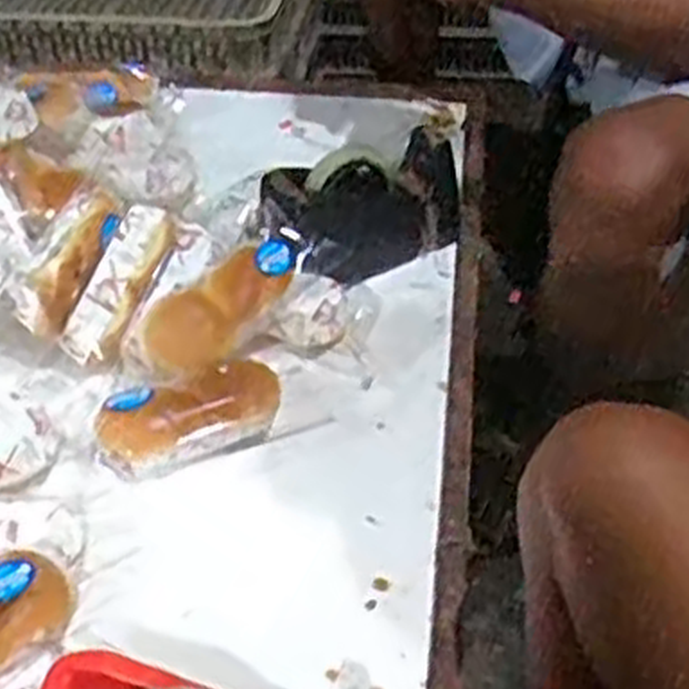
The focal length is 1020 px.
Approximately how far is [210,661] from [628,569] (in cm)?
27.9

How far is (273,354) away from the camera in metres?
0.888

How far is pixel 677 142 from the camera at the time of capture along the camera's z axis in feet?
3.010

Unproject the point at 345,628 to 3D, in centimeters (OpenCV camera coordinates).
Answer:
(0.0, 19.0, 70.8)

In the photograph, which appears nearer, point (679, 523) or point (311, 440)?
point (679, 523)

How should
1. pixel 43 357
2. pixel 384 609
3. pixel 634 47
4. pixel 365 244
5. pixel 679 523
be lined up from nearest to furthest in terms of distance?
pixel 679 523 → pixel 384 609 → pixel 43 357 → pixel 365 244 → pixel 634 47

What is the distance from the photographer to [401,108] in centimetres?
129.6

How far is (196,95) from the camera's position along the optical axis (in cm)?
128.9

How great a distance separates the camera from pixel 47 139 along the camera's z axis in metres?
1.099

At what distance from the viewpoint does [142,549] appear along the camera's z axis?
74.3cm

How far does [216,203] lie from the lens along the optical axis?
1037mm

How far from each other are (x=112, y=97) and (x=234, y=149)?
0.159 metres

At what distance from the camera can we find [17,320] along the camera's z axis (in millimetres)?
894

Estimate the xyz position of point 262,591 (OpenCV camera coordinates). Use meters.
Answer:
(-0.057, 0.171, 0.729)

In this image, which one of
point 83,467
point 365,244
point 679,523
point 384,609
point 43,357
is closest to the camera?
point 679,523

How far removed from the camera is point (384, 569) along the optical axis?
741 millimetres

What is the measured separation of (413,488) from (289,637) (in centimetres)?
16.2

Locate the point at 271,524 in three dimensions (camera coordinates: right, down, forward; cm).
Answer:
(-5.4, 13.3, 77.4)

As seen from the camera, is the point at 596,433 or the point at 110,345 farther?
the point at 110,345

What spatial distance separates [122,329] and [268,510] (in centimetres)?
21.1

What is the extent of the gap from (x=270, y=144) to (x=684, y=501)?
2.582 feet

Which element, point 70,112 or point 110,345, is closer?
point 110,345

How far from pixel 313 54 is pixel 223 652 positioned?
136.1 centimetres
